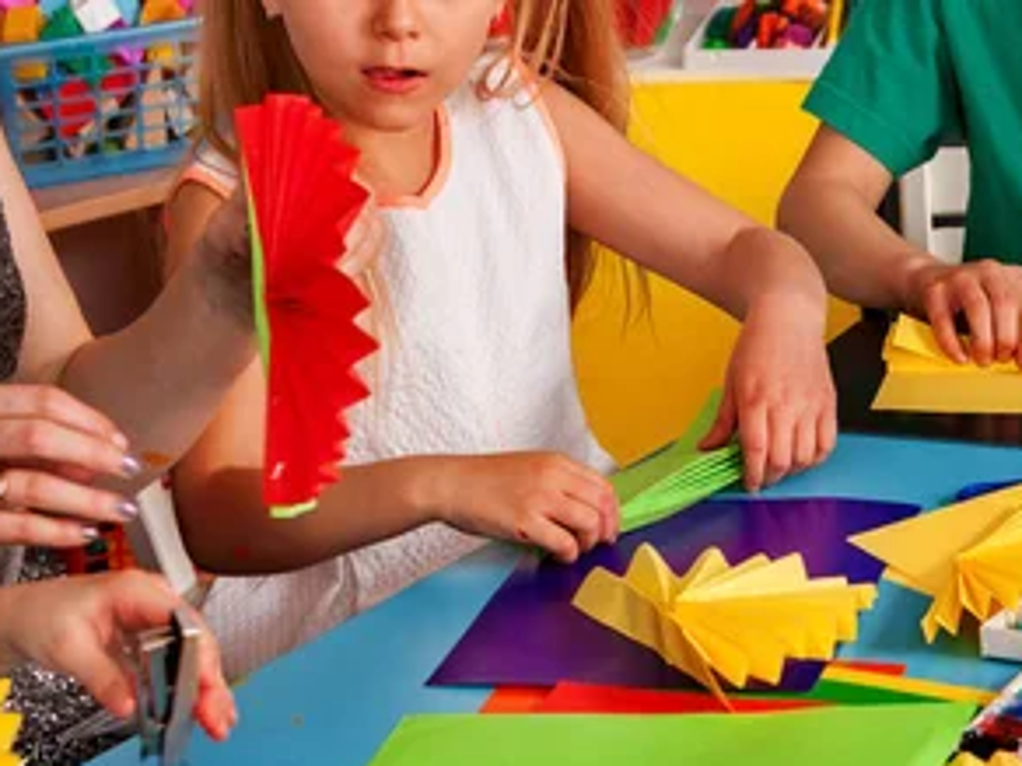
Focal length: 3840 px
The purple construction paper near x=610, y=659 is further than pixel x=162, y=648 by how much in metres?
0.26
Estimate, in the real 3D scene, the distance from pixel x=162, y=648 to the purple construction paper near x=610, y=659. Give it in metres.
0.32
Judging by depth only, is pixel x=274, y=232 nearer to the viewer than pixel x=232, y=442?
Yes
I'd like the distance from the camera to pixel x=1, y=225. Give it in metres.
2.25
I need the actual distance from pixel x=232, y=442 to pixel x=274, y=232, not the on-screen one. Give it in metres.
0.43
